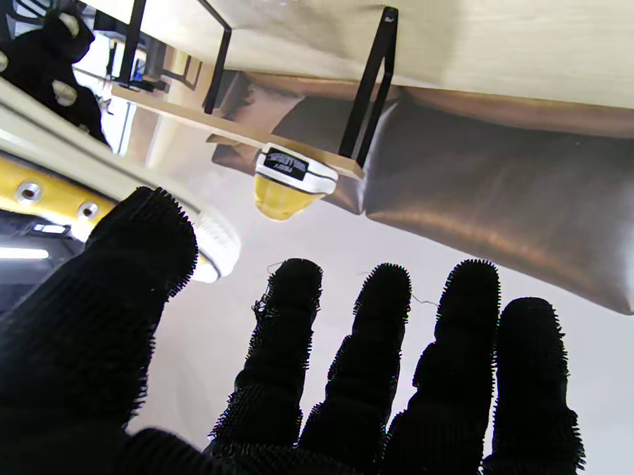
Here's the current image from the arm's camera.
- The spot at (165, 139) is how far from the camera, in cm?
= 98.7
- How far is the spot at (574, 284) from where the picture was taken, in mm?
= 416
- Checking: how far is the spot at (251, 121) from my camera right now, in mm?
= 847
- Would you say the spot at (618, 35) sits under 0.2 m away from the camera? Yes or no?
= No
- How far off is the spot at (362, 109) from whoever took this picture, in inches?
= 15.8
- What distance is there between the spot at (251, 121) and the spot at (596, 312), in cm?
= 73.9
